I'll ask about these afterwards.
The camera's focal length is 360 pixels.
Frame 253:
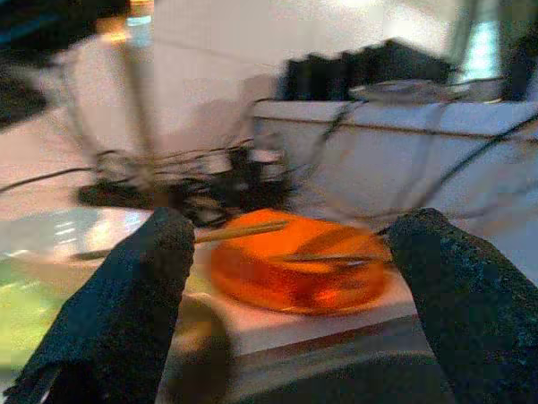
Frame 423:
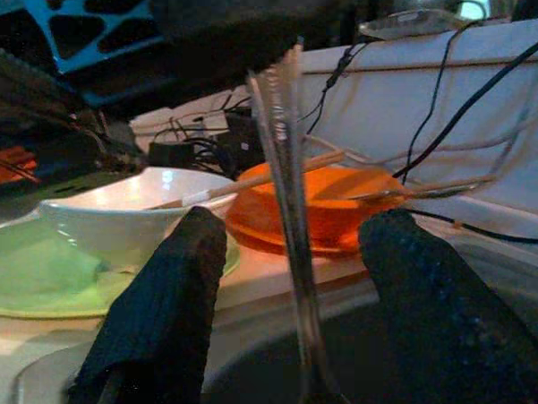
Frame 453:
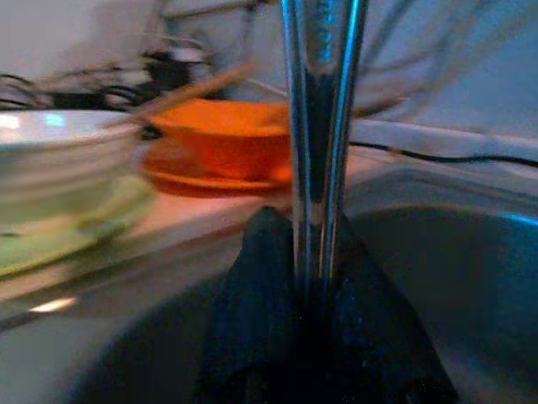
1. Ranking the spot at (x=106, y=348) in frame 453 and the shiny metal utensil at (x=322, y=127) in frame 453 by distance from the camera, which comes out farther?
spot at (x=106, y=348) in frame 453
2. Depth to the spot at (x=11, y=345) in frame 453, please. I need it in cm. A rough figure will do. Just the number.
15
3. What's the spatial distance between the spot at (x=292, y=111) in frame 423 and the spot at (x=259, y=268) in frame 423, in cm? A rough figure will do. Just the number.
25
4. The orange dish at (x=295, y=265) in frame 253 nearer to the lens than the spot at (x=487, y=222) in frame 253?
Yes
